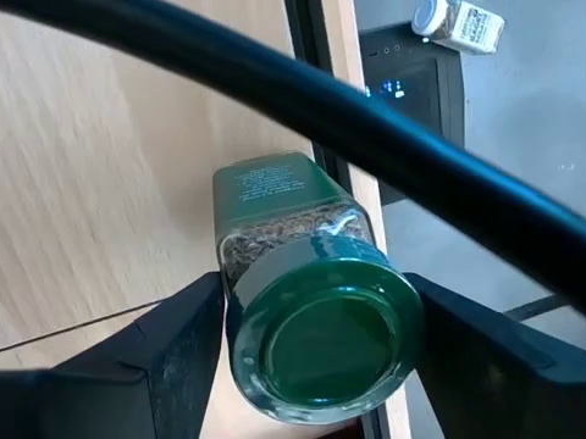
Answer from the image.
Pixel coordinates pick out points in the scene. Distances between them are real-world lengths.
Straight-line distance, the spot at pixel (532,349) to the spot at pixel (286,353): 4.5 cm.
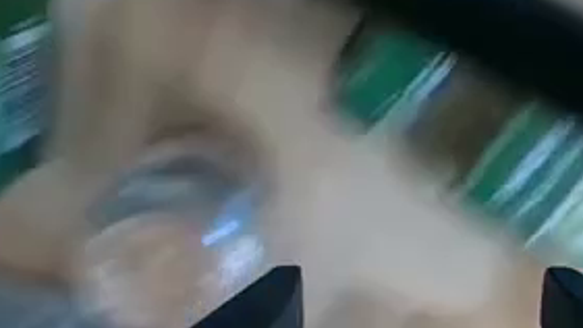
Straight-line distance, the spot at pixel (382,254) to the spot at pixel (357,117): 6.4 cm.
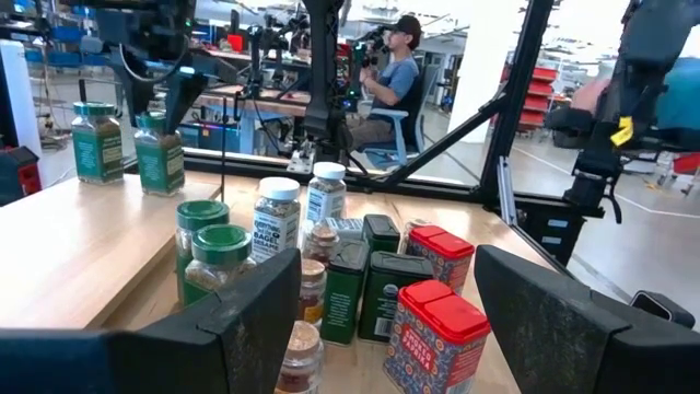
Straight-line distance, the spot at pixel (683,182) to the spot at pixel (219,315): 608.4 cm.
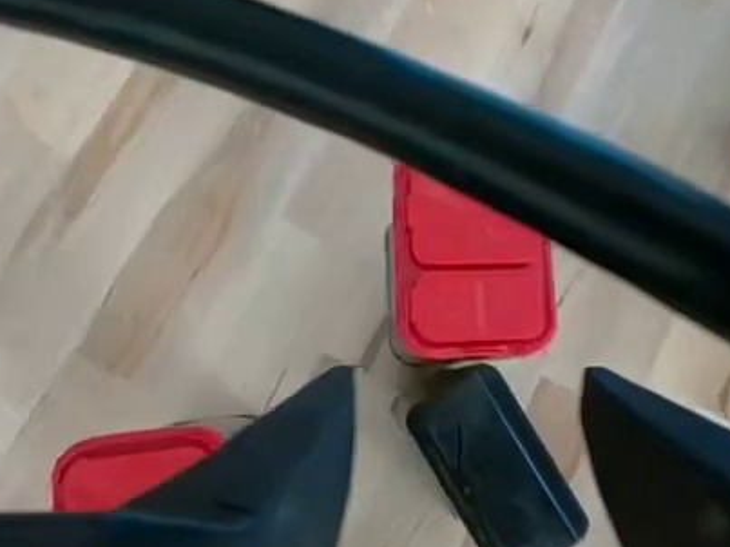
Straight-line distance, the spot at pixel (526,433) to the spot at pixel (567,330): 9.8 cm.
